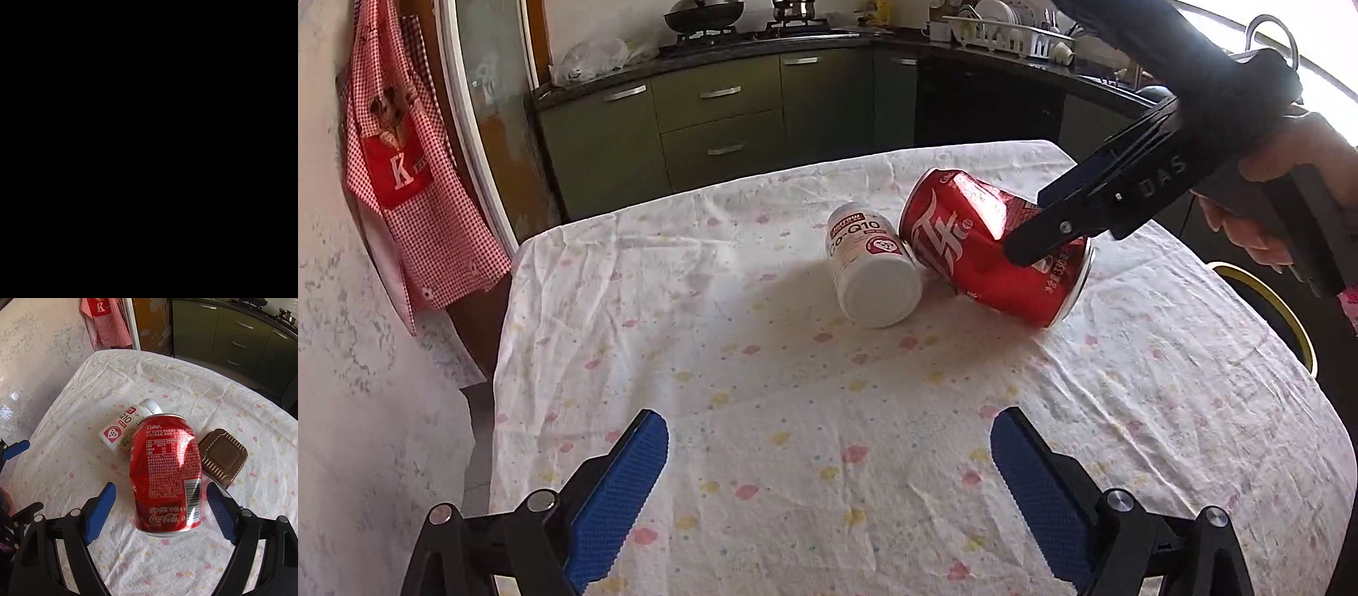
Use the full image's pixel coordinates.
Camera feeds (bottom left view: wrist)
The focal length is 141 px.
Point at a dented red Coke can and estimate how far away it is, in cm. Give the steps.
Pixel: (165, 474)
Opposite edges: (129, 475), (201, 470)
Apparent size = √((201 - 129)² + (475 - 470)²) = 72 px
True size ≈ 6.5 cm
Depth = focal length × true size / apparent size = 141 × 6.5 / 72 = 12.7 cm
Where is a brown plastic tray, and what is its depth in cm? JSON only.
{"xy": [223, 455], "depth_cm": 15.4}
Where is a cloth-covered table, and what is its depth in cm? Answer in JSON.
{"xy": [277, 481], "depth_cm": 15.7}
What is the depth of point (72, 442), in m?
0.207
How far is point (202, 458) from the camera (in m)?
0.154
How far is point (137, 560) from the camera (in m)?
0.135
